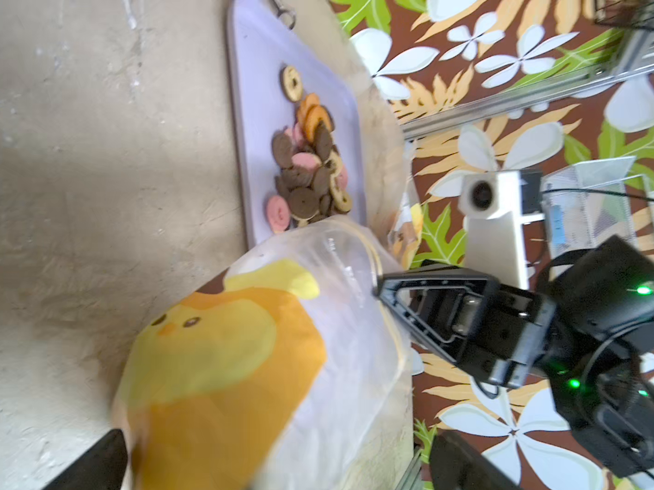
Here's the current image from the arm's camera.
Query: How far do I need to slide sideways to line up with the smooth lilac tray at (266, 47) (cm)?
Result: Roughly 1.3 centimeters left for the smooth lilac tray at (266, 47).
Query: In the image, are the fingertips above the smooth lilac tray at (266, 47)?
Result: No.
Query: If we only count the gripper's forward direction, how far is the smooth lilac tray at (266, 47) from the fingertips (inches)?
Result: The smooth lilac tray at (266, 47): 11.3 inches.
